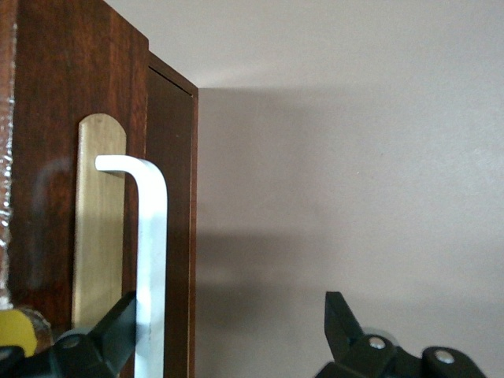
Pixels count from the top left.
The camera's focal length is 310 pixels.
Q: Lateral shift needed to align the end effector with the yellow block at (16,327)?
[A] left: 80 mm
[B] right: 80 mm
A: [A] left: 80 mm
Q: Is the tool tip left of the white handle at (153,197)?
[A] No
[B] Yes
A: [A] No
